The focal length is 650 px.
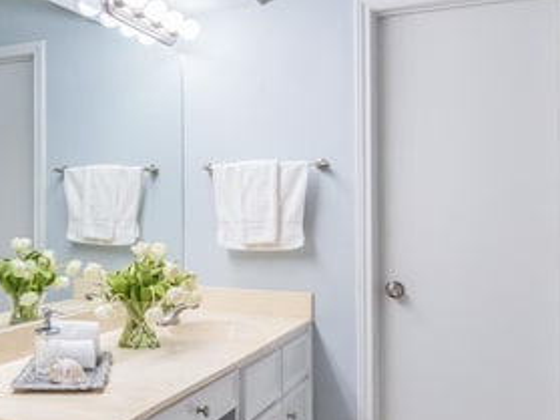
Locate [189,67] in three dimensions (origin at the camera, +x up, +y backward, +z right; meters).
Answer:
(0.60, -2.73, -0.39)

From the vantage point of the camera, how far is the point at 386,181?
8.61 ft

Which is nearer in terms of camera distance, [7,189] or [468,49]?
[7,189]

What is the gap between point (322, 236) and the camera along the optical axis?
2.60 metres

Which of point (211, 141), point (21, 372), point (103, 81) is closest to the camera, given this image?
point (21, 372)

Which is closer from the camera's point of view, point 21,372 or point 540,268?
point 21,372

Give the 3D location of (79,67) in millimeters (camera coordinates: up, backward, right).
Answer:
(482, -2119, -680)

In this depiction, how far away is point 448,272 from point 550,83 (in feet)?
2.47

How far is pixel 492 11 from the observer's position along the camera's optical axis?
253 cm

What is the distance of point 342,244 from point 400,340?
1.45ft

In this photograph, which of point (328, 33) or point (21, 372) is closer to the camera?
point (21, 372)

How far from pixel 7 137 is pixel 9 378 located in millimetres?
704

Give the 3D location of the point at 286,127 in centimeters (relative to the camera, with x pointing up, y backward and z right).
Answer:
(33, -263, 1)

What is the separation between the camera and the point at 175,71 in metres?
2.68

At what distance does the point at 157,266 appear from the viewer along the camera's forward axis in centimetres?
203

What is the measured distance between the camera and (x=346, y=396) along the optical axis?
2572mm

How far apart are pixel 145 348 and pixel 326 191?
3.27 feet

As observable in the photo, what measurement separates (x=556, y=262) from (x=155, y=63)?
1654mm

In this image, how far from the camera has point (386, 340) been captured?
262 centimetres

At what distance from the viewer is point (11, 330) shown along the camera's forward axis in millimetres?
1700

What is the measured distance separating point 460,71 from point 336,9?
1.71 ft

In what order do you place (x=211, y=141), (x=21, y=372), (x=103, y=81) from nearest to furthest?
(x=21, y=372) → (x=103, y=81) → (x=211, y=141)

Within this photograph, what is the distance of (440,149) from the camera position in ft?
8.45
